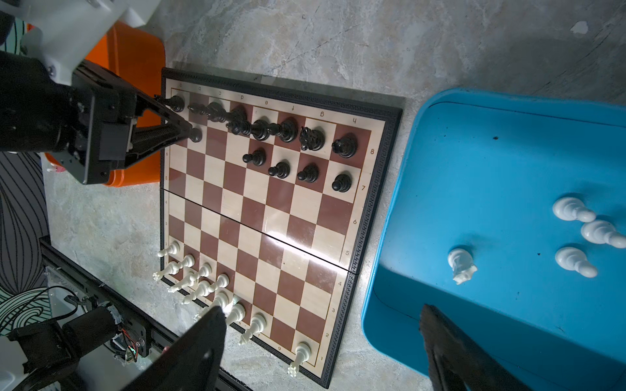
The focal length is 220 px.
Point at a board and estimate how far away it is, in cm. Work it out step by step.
Pixel: (277, 232)
Edges: (240, 331), (282, 89)
Apparent size = √((282 - 240)² + (331 - 89)²) = 246 px
True size ≈ 28.4 cm
Distance = focal length · true size / apparent size = 220 · 28.4 / 246 = 25.4 cm
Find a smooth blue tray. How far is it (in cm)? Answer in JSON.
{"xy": [500, 152], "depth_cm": 16.7}
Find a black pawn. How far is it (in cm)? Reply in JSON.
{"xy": [342, 182], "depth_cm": 19.2}
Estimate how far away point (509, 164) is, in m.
0.166
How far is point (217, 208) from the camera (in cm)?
27.0
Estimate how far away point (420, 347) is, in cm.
18.1
